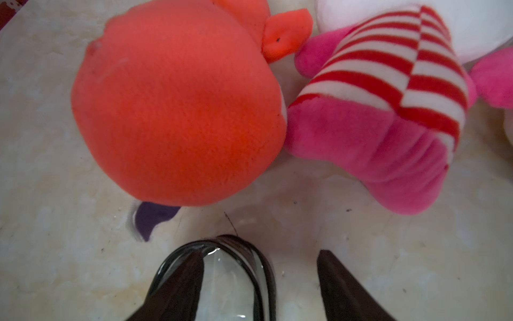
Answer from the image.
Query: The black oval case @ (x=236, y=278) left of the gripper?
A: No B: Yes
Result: B
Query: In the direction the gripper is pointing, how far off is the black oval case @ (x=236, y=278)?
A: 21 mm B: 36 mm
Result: A
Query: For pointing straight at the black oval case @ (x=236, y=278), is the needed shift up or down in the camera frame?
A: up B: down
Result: B
